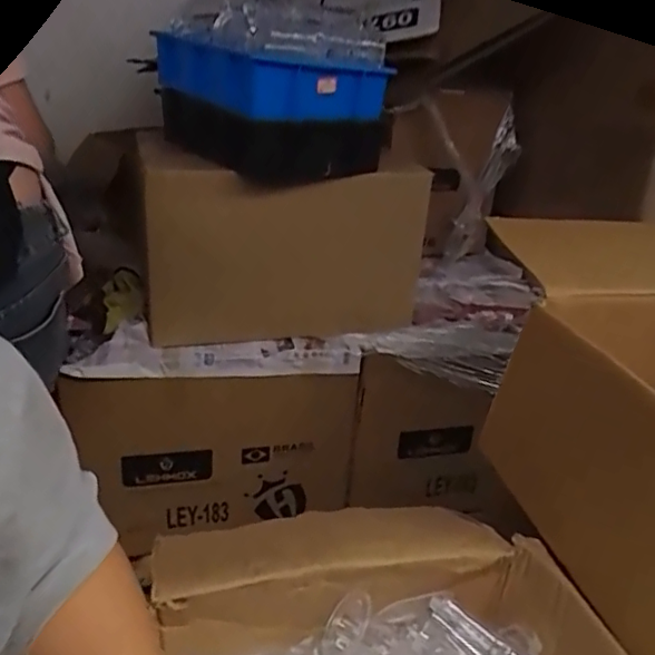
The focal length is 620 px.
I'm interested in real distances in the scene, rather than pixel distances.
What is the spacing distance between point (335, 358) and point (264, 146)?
0.393m

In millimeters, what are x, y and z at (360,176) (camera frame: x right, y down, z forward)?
(52, -239, 984)

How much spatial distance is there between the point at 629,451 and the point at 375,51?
71.5 cm

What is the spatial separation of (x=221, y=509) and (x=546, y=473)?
74.7 cm

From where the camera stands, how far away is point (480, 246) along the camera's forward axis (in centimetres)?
167.8

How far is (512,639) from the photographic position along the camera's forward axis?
612mm

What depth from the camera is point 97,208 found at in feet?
5.127

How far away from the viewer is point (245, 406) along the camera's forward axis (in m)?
1.132

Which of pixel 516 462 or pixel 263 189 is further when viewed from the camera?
pixel 263 189

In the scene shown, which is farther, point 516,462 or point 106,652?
point 516,462

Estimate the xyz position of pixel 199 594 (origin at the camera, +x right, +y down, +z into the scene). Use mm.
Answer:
(-113, 237, 551)

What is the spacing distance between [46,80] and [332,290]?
1105mm

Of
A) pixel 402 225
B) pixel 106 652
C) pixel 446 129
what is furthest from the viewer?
pixel 446 129

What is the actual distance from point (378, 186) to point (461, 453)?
61.0 centimetres

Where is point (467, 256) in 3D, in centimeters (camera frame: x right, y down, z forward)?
(38.2, -19.3, 169.6)

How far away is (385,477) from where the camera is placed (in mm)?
1264

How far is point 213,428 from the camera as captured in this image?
44.63 inches

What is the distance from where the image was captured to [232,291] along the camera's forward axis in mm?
1065

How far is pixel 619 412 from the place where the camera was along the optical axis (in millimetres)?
542

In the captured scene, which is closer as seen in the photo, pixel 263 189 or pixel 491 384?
pixel 263 189

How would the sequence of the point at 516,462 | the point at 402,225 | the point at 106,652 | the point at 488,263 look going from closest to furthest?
the point at 106,652, the point at 516,462, the point at 402,225, the point at 488,263

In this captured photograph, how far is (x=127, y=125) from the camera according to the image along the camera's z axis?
153.0 centimetres

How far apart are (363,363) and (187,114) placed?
1.820ft
